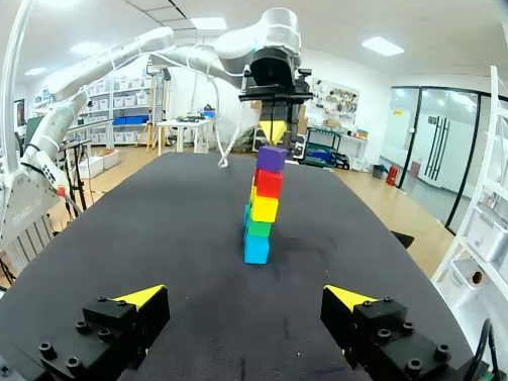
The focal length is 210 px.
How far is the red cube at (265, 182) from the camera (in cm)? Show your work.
Real size ≈ 3.4 cm
Endpoints: (255, 181), (281, 185)
Size in pixels = √((281 - 255)² + (185 - 181)²) = 26 px
Depth = focal length · real size / size in pixels = 210 · 3.4 / 26 = 27.5 cm
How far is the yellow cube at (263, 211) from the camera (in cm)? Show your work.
Real size ≈ 3.3 cm
Endpoints: (262, 222), (266, 197)
Size in pixels = √((266 - 262)² + (222 - 197)²) = 25 px
Depth = focal length · real size / size in pixels = 210 · 3.3 / 25 = 27.7 cm
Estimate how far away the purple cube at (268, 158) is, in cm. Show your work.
Real size ≈ 3.4 cm
Endpoints: (258, 156), (284, 161)
Size in pixels = √((284 - 258)² + (161 - 156)²) = 26 px
Depth = focal length · real size / size in pixels = 210 · 3.4 / 26 = 27.5 cm
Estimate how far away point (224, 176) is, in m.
0.593
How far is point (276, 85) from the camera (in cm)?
32.9
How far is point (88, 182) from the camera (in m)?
2.195
